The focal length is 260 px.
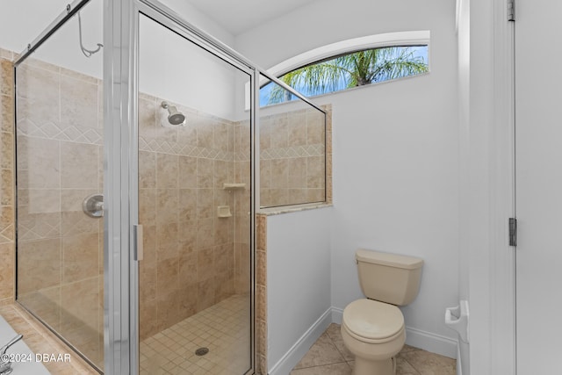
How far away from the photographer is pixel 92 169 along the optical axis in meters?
1.05

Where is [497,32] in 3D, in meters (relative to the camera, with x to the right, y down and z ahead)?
(0.63, -0.45, 0.77)

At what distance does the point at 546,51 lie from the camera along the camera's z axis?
1.79 feet

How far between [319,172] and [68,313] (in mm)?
1807

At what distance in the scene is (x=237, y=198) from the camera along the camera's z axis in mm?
1479

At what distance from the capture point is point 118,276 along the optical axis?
955 millimetres

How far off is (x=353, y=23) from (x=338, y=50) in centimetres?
25

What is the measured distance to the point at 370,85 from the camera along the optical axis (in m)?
2.15

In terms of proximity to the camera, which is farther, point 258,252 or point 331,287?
point 331,287

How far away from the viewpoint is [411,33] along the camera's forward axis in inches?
81.6

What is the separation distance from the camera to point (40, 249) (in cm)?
136

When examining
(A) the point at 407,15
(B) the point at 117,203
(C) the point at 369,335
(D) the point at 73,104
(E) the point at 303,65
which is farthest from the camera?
(E) the point at 303,65

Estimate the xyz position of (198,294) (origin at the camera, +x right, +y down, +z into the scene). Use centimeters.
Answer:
(-40, 52, 129)

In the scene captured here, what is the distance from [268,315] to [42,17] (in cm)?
216

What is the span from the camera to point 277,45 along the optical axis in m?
2.69

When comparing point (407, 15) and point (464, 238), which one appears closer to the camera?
point (464, 238)

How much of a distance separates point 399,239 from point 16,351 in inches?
89.0

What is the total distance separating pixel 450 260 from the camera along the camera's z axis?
1853 millimetres

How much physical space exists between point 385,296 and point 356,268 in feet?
1.16

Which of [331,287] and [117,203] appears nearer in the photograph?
[117,203]

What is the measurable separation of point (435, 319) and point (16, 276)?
2.70 m

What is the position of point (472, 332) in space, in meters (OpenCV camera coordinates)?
(0.60, 0.45, 0.82)

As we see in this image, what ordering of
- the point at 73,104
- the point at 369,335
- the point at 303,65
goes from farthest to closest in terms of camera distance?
the point at 303,65
the point at 369,335
the point at 73,104
